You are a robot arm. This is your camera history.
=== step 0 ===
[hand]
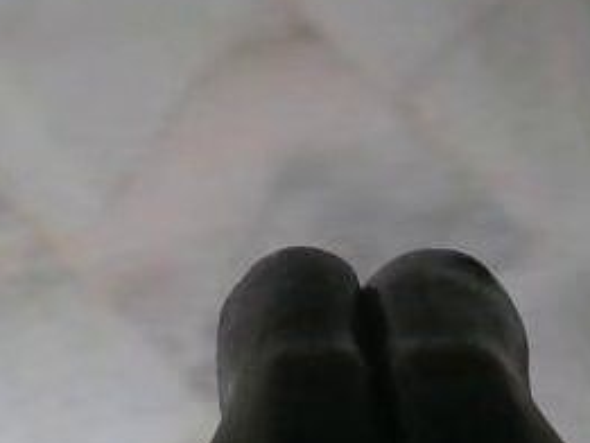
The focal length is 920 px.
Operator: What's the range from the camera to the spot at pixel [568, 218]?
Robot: 0.620 meters
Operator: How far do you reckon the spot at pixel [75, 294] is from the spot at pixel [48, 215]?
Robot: 0.063 meters
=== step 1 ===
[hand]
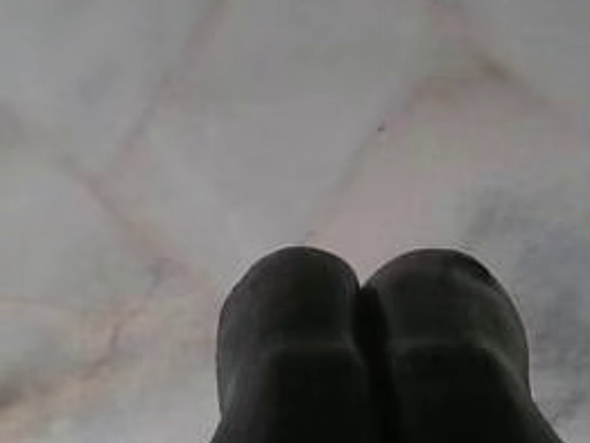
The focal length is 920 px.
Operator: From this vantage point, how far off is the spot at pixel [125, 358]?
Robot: 0.646 meters
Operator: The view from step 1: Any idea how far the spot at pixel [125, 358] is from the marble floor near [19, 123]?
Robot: 0.191 meters
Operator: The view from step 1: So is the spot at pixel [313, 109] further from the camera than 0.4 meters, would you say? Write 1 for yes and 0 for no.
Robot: 1
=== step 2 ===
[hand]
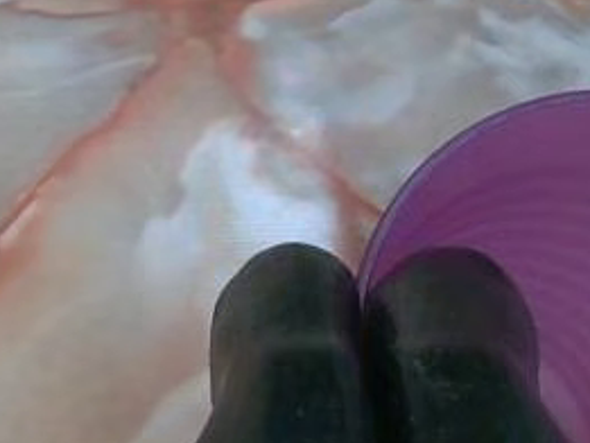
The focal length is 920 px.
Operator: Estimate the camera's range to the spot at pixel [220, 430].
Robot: 0.072 meters
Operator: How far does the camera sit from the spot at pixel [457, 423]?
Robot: 0.067 meters
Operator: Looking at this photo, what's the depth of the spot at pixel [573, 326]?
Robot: 0.149 meters
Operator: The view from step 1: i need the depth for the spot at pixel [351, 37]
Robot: 0.639 meters
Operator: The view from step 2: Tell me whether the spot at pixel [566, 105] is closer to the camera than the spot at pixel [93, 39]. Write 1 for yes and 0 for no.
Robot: 1
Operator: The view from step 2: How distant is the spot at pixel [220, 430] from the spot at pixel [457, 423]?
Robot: 0.019 meters
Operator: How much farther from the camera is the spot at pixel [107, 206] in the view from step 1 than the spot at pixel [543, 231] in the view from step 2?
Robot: 0.518 meters
